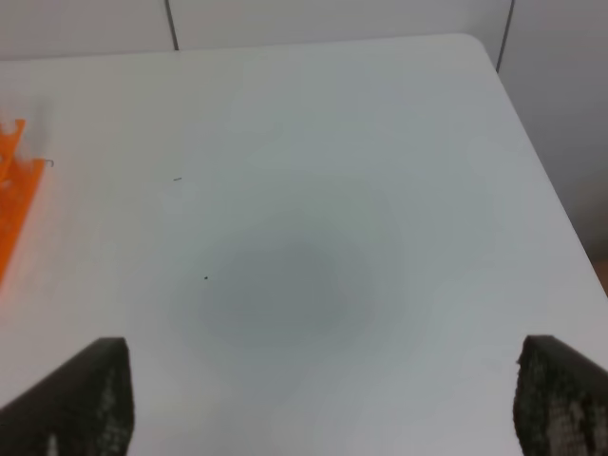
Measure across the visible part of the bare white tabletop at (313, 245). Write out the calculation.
Actual span ~ 46.3 cm
Opposite edges: (18, 245), (580, 245)
Span in the image = 580 - 18 = 562 px
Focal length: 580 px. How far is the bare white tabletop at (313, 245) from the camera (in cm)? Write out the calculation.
Distance = focal length * actual span / span in the image = 580 * 46.3 / 562 = 47.8 cm
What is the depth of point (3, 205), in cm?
48.9
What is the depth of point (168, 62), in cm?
67.3
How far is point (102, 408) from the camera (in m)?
0.100
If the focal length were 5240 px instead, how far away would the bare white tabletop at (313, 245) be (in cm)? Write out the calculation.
Distance = focal length * actual span / span in the image = 5240 * 46.3 / 562 = 431.7 cm
